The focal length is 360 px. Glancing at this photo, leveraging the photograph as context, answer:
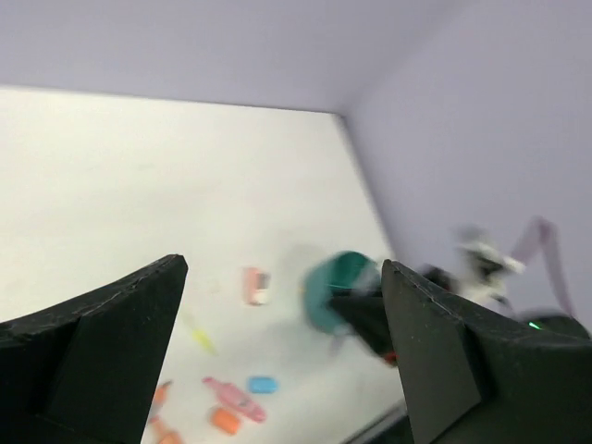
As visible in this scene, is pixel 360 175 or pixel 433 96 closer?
pixel 433 96

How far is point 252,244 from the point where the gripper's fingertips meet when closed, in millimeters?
540

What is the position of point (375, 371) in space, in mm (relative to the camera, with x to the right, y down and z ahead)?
(159, 293, 727)

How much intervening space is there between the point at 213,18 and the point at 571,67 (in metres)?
0.602

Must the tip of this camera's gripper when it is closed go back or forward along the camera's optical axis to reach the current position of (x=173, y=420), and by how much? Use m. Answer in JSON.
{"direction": "forward", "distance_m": 0.357}

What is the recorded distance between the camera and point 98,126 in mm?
609

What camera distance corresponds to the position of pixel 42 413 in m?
0.069

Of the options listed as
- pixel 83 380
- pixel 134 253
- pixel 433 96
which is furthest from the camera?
pixel 433 96

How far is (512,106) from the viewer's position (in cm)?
68.5

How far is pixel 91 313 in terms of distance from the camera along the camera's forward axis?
8.6 cm

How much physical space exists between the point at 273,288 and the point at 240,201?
0.179m

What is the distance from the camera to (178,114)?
70.5cm

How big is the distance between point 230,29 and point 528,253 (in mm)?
680

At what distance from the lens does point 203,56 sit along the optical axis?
63.5 cm

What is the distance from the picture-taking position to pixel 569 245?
0.640m

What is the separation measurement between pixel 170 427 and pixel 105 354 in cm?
49.7

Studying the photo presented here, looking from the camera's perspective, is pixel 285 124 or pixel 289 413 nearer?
pixel 289 413

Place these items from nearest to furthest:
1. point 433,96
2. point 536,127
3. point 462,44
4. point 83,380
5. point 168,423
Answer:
point 83,380, point 168,423, point 536,127, point 462,44, point 433,96

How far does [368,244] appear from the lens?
0.853 m

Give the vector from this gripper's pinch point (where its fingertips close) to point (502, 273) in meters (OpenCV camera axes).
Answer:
(0.193, 0.027, 0.177)

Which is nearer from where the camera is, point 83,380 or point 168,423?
point 83,380

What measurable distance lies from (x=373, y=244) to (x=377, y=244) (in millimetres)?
15

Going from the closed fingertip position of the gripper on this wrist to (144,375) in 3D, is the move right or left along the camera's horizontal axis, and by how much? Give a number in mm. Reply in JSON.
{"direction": "left", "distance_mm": 41}

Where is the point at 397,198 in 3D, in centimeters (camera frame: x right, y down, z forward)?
(25.5, -6.8, 91.3)

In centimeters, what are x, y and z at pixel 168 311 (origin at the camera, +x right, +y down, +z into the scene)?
(-4.7, 3.2, 13.4)

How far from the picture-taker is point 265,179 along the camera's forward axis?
29.93 inches

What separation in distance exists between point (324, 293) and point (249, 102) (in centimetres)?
45.1
